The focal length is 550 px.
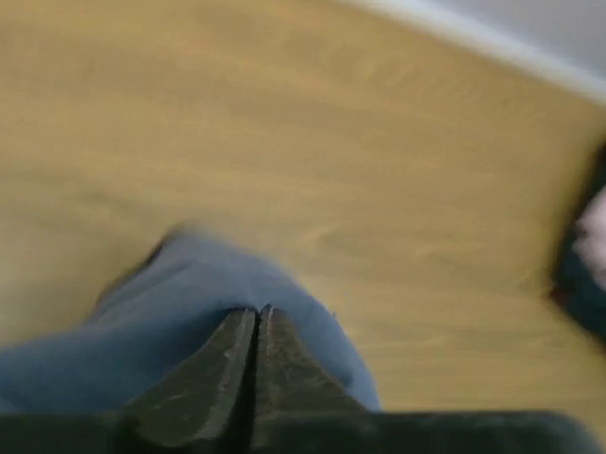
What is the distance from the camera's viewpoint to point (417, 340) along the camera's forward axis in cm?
47.5

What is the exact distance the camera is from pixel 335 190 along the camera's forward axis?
1.515ft

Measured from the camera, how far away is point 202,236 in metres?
0.394

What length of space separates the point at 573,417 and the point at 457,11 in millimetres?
428

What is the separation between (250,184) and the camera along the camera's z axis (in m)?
0.422

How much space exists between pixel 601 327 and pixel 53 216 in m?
0.528

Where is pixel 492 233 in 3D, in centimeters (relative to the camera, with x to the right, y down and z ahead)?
(18.7, 0.7, 54.6)

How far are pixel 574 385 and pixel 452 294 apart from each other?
189mm

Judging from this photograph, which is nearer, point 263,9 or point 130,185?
point 130,185

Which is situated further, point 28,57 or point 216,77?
point 216,77

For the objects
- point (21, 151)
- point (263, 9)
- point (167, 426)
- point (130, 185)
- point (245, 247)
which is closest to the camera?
point (167, 426)

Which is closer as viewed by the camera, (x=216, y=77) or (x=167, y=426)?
(x=167, y=426)

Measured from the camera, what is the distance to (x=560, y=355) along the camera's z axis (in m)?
0.564

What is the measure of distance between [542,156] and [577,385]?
24.6 cm

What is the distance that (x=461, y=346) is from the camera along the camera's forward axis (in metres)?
0.500

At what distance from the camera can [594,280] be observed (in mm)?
548

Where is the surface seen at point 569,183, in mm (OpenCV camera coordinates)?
(297, -48, 621)

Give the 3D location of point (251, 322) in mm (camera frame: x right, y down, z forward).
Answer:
(-12, 22, 126)

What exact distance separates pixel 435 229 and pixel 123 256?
0.285 meters

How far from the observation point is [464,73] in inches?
22.33

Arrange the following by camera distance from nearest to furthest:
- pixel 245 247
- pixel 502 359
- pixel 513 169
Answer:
pixel 245 247
pixel 502 359
pixel 513 169

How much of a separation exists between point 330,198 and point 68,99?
21.2cm

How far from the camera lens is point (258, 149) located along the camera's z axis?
432 millimetres
